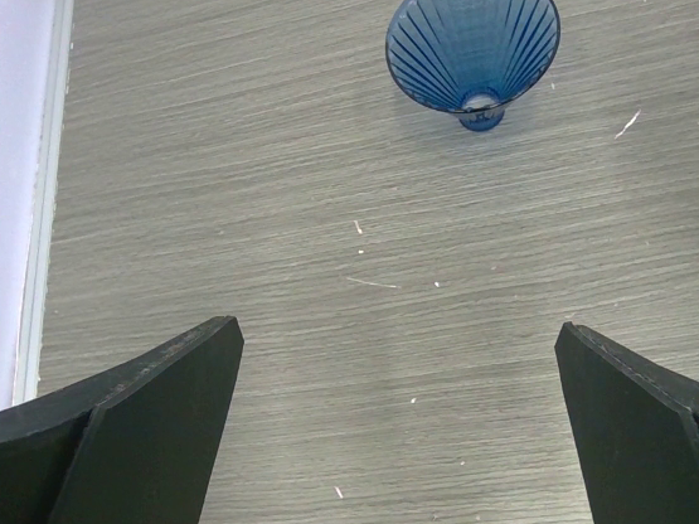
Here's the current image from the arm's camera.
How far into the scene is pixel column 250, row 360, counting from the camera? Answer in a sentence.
Pixel column 250, row 360 lies at roughly 36.4 cm from the camera.
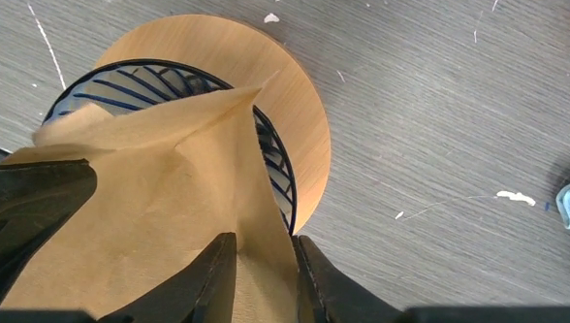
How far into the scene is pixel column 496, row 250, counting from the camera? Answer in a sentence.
Pixel column 496, row 250 lies at roughly 35.5 cm from the camera.
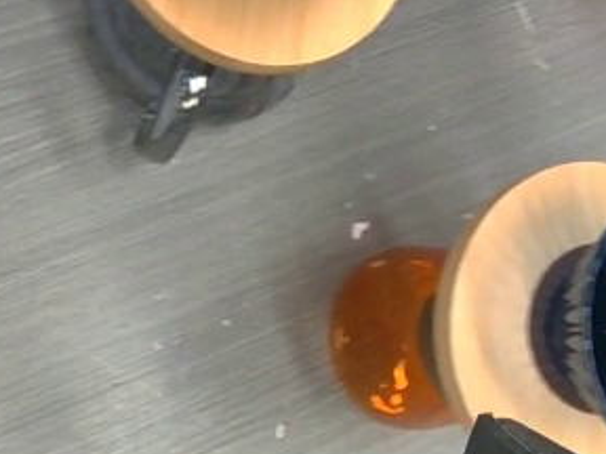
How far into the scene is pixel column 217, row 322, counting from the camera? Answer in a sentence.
Pixel column 217, row 322 lies at roughly 42.2 cm from the camera.
